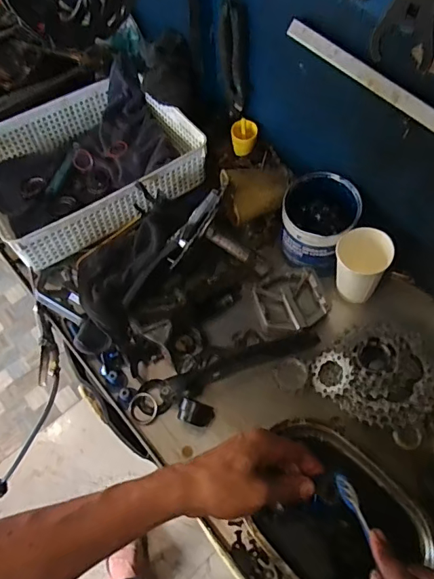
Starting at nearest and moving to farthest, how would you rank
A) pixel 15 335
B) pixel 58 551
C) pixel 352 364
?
1. pixel 58 551
2. pixel 352 364
3. pixel 15 335

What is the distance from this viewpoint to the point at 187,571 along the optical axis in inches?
47.69

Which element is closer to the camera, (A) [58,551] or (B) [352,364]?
(A) [58,551]

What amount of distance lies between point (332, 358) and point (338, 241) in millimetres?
150

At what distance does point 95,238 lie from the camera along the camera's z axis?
2.256ft

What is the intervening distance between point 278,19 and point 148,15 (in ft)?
0.867

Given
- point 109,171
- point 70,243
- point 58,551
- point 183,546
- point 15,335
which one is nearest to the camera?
point 58,551

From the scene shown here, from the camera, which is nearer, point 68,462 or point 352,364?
point 352,364

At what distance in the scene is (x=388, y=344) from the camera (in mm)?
570

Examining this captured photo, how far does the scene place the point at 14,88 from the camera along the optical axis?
30.43 inches

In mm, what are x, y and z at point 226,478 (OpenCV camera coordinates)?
(9, 164, 397)

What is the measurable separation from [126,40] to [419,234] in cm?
59.9

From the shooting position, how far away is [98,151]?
748mm

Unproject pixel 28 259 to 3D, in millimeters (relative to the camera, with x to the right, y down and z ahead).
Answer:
(-263, -42, 638)

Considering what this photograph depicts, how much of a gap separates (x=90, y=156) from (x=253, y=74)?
0.290 metres

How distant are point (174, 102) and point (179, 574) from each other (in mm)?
1162

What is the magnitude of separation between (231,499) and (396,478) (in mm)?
239

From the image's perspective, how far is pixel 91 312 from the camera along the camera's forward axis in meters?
0.588

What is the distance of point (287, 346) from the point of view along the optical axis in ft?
2.015

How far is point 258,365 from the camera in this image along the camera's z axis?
1.984 feet

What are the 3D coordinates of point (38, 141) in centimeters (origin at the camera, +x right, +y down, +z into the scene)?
(-30.0, -25.0, 77.3)

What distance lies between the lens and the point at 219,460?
0.404 m

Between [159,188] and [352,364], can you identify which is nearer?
[352,364]
